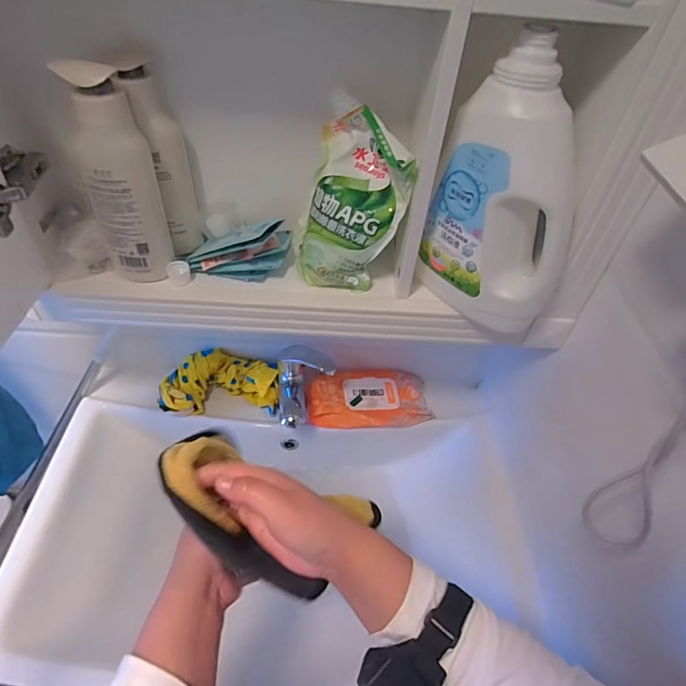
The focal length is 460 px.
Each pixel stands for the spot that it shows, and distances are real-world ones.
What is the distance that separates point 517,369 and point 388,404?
0.231 metres

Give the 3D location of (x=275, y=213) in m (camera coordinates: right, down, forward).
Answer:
(-0.094, -0.182, 0.650)

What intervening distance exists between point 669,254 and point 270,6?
19.39 inches

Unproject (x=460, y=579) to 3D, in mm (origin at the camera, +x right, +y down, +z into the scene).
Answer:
(203, 407, 793)

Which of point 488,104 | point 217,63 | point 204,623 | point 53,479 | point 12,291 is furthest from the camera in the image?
point 53,479

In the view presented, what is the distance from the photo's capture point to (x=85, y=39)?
0.535 m

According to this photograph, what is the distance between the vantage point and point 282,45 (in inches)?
21.48

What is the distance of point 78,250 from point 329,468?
1.822ft

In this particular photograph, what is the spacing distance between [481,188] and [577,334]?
0.808 feet

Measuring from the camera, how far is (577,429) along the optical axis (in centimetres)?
59.3

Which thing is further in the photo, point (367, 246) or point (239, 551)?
point (367, 246)

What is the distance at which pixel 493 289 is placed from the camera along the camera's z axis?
50.4 centimetres

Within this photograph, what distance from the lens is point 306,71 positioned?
0.550 meters

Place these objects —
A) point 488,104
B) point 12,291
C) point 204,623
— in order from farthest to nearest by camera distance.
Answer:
point 12,291
point 488,104
point 204,623

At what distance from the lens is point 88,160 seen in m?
0.457

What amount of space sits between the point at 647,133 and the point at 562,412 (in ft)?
1.185

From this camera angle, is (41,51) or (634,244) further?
(41,51)

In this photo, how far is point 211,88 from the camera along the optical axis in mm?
595

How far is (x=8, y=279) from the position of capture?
471mm

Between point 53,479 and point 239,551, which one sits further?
point 53,479

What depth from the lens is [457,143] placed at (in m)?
0.468

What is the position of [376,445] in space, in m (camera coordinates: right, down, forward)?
(0.063, 0.193, 0.871)

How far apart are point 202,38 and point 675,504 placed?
2.288 feet
